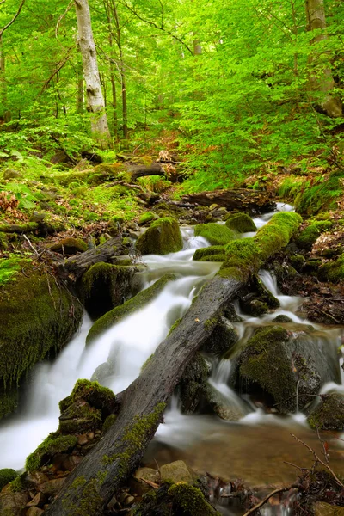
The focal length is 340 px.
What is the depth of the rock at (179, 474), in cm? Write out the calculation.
Opposite edges: (159, 474), (195, 476)
Real size: about 25.7 cm
Apparent size = sqrt((195 - 159)^2 + (476 - 474)^2) = 36 px
Depth = focal length * real size / apparent size = 340 * 25.7 / 36 = 242.7 cm
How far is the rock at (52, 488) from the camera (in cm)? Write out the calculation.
Opposite edges: (39, 490), (66, 478)
Real size: about 20.1 cm
Apparent size = sqrt((66 - 39)^2 + (490 - 478)^2) = 30 px
Depth = focal length * real size / apparent size = 340 * 20.1 / 30 = 227.8 cm
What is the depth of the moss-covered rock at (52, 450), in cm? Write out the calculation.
Opposite edges: (24, 467), (76, 436)
Real size: about 44.5 cm
Apparent size = sqrt((76 - 24)^2 + (467 - 436)^2) = 61 px
Depth = focal length * real size / apparent size = 340 * 44.5 / 61 = 248.0 cm
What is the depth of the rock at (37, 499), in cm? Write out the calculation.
Opposite edges: (42, 492), (28, 507)
Real size: about 13.1 cm
Apparent size = sqrt((42 - 28)^2 + (507 - 492)^2) = 21 px
Depth = focal length * real size / apparent size = 340 * 13.1 / 21 = 212.1 cm
